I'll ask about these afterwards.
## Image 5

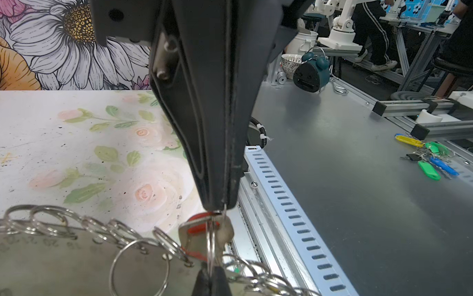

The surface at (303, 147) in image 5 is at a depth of 0.47 m.
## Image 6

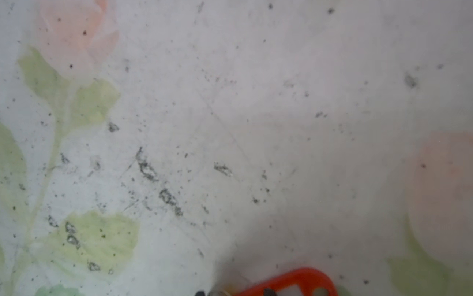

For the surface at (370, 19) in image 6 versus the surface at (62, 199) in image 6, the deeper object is the surface at (62, 199) in image 6.
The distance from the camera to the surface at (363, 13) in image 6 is 0.08 m.
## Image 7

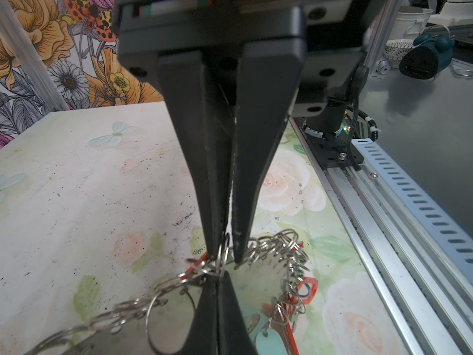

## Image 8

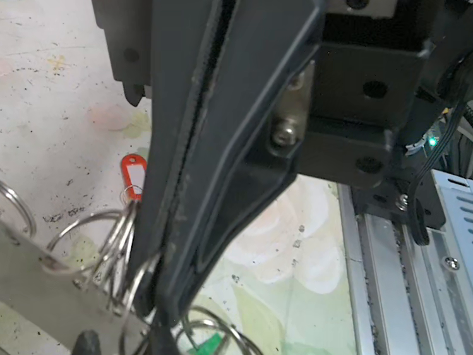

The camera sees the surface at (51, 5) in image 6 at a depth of 0.11 m.
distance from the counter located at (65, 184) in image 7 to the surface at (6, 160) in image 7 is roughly 0.22 m
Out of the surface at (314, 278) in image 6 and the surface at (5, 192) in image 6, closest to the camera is the surface at (314, 278) in image 6.
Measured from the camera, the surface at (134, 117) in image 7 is 0.52 m away.
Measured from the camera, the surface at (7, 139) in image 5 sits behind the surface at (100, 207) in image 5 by 0.07 m.
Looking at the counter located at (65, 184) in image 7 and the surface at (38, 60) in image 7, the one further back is the surface at (38, 60) in image 7.
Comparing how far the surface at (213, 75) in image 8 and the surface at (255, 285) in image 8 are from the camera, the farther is the surface at (255, 285) in image 8.
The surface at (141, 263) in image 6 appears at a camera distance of 0.11 m.
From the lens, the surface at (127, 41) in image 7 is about 0.07 m away.
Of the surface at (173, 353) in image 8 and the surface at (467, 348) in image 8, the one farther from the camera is the surface at (467, 348) in image 8.
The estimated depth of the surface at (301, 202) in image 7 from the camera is 0.30 m.
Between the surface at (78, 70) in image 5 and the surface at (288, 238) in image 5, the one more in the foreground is the surface at (288, 238) in image 5.
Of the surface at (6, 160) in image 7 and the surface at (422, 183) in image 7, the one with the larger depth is the surface at (6, 160) in image 7.
